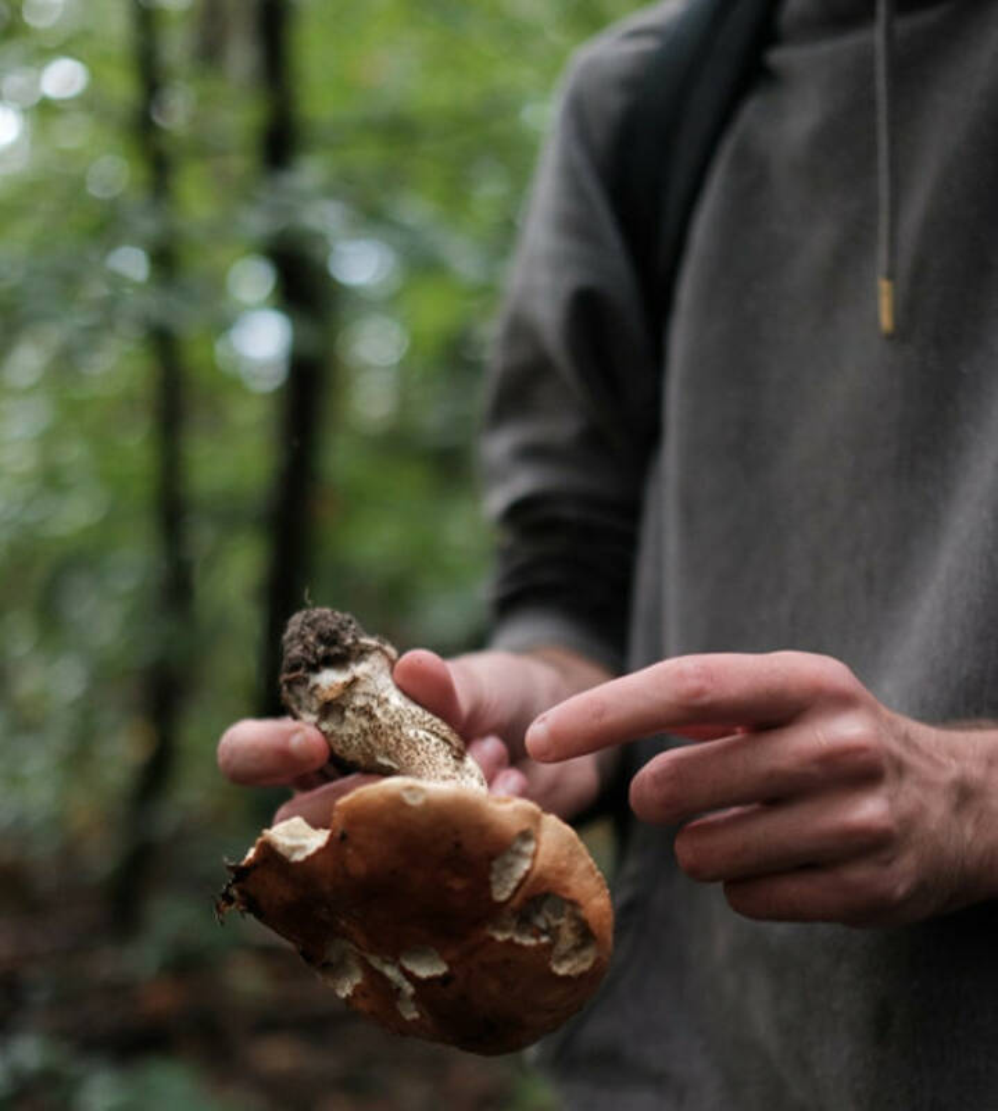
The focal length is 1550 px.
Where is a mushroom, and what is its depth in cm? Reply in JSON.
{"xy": [424, 868], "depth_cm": 42.1}
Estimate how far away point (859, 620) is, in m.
0.573
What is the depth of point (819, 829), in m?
0.428
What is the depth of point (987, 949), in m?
0.498
